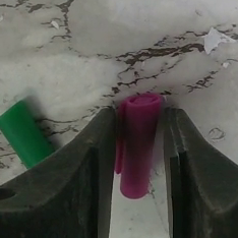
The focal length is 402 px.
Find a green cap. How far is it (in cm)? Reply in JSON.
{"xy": [26, 134], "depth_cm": 14.6}
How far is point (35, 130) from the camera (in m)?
0.15
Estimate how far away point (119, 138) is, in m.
0.15
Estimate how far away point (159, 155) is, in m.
0.16
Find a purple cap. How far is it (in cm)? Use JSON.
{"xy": [138, 143], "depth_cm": 14.7}
